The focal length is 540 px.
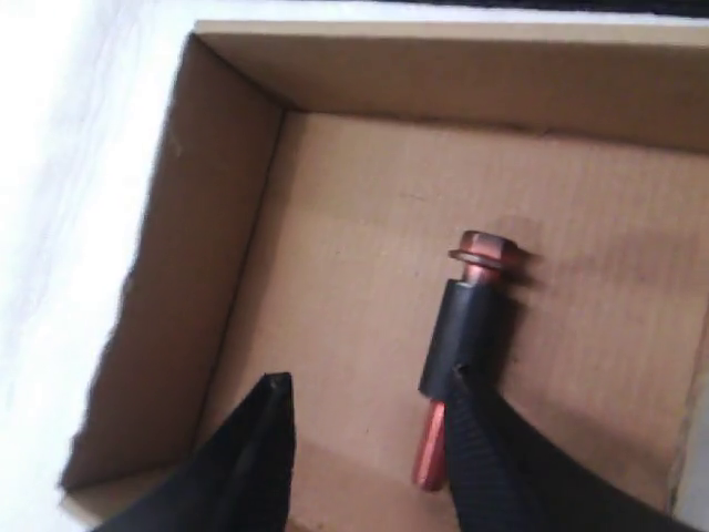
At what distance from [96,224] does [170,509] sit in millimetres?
221

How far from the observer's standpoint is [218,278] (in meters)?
0.20

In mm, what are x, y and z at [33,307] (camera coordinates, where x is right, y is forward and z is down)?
(-158, 266, 31)

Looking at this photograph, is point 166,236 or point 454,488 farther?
point 166,236

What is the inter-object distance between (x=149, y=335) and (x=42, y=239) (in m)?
0.14

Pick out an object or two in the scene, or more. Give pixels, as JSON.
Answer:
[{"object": "cardboard box", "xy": [223, 222]}]

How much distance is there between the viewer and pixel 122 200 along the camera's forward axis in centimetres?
25.8

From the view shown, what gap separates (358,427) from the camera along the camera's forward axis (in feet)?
0.58

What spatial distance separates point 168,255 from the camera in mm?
177

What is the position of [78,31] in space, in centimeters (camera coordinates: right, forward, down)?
(-15.5, 30.2, -11.6)

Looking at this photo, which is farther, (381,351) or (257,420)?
(381,351)

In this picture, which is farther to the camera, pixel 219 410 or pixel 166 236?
pixel 219 410

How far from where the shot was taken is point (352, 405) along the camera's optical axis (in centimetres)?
17.9

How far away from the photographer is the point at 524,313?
6.26 inches

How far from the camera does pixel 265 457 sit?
0.09m

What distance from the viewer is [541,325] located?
15.7 centimetres

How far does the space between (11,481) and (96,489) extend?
11.5cm

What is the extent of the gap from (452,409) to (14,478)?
0.765 feet
